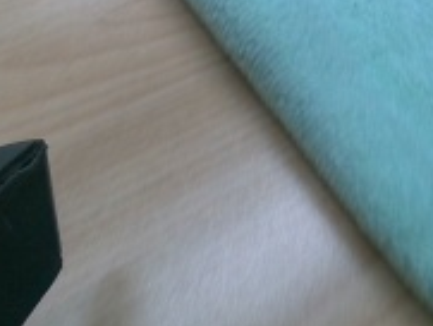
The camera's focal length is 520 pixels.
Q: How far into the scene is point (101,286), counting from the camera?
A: The depth is 4.8 inches.
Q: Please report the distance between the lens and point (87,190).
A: Maybe 5.3 inches.
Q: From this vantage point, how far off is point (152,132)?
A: That's 5.6 inches.
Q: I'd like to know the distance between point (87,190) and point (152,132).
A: Around 0.9 inches.
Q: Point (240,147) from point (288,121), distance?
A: 0.6 inches
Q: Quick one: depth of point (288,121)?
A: Close to 5.4 inches.
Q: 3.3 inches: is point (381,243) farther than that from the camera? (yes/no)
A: yes
